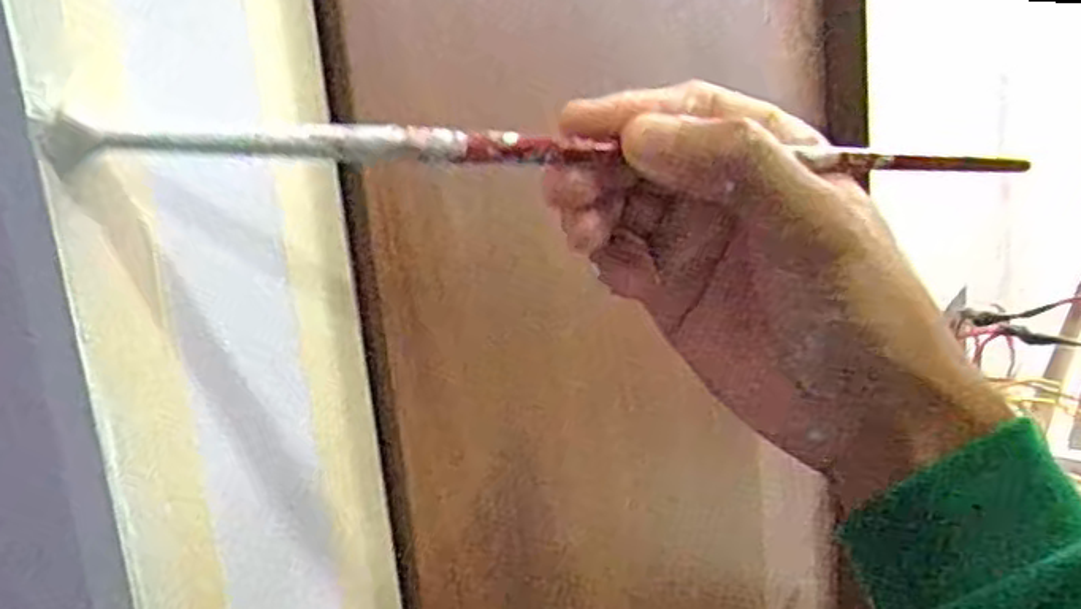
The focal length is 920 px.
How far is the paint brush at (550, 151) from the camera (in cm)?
25.1
